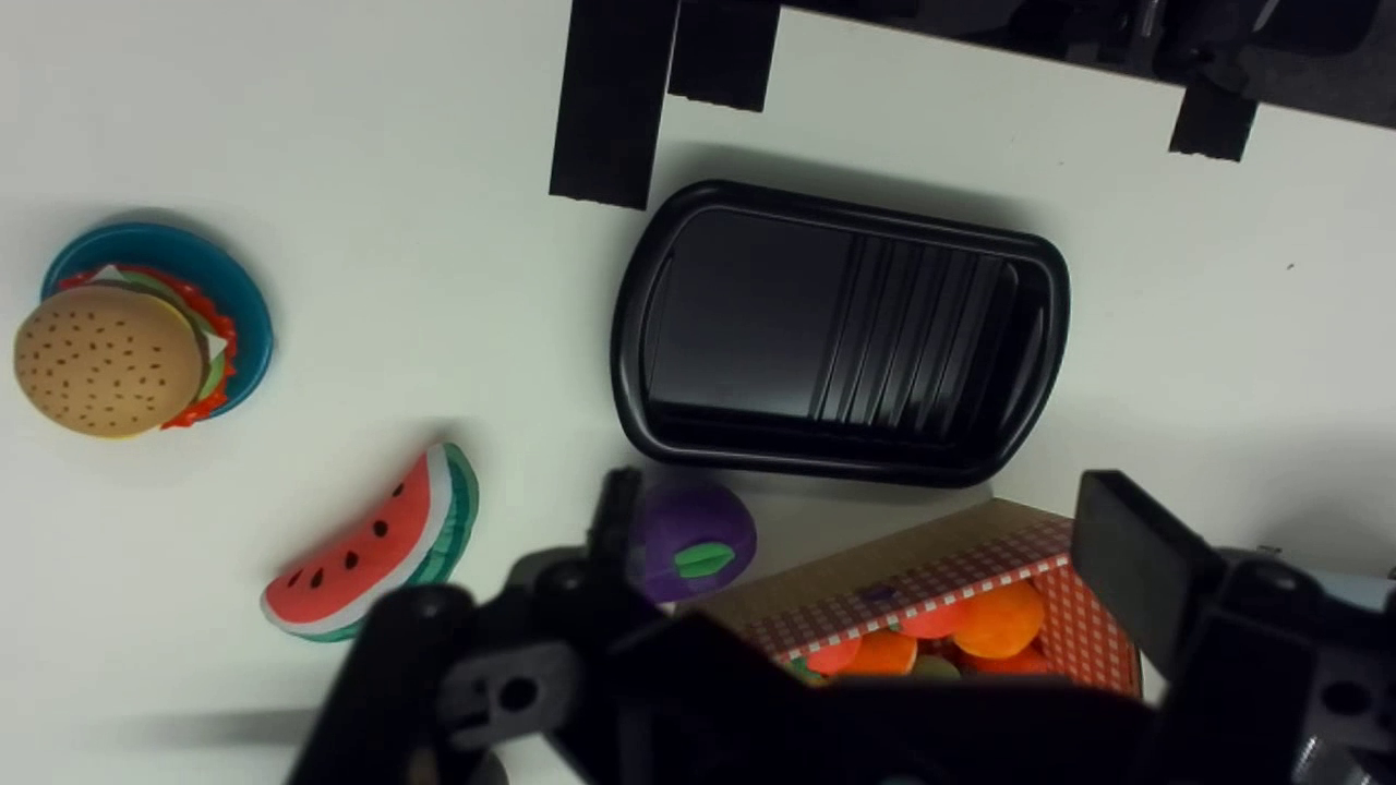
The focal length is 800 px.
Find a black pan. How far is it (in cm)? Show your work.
Pixel: (806, 326)
Edges: (614, 312), (1059, 368)
Apparent size = sqrt((1059 - 614)^2 + (368 - 312)^2) = 449 px
Real size ≈ 25.7 cm
Distance from the camera = focal length * real size / apparent size = 800 * 25.7 / 449 = 45.8 cm
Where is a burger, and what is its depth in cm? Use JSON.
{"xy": [109, 360], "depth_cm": 35.3}
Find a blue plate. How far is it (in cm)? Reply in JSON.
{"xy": [254, 326], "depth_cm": 40.6}
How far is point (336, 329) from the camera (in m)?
0.421
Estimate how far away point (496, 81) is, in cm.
39.7
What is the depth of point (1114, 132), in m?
0.464
